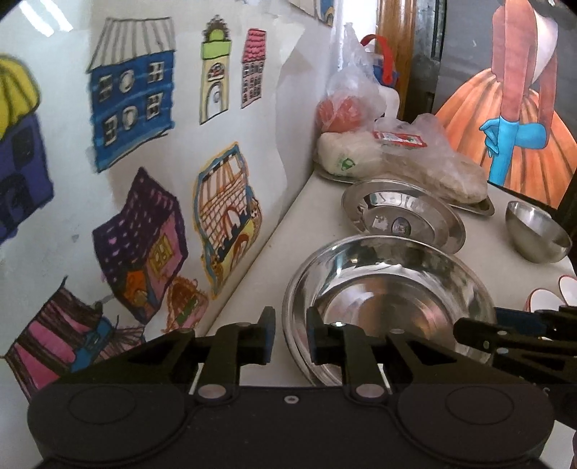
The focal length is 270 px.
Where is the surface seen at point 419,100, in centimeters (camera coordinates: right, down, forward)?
(36.3, -41.9, 61.5)

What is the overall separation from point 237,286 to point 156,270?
11.2 cm

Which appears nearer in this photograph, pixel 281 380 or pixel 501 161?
pixel 281 380

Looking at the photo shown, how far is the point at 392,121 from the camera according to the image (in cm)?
38.0

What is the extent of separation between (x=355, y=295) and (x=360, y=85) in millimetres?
332

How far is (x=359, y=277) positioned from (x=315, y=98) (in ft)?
0.919

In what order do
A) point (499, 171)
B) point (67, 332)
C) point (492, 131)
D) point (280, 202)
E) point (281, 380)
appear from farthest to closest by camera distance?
point (499, 171) → point (492, 131) → point (280, 202) → point (281, 380) → point (67, 332)

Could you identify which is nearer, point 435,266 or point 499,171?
point 435,266

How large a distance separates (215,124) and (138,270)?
0.100m

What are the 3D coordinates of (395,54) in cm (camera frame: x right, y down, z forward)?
(20.3, -37.9, 39.5)

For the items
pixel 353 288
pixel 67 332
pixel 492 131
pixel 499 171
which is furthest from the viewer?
pixel 499 171

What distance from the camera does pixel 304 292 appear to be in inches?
7.11

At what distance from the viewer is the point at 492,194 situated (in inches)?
16.34

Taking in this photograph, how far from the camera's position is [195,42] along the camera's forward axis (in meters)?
0.104

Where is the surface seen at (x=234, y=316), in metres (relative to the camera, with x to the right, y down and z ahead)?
(-0.045, 0.054, 0.212)

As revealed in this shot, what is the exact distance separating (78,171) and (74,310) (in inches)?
2.10

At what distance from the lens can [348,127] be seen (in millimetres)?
362

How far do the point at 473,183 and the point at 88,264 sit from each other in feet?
1.490

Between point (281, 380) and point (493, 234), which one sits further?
point (493, 234)

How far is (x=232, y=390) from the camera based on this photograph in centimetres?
5.9

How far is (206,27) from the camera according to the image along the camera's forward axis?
0.104 m

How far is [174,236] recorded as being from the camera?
0.457 ft

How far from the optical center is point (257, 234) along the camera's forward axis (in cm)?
24.2
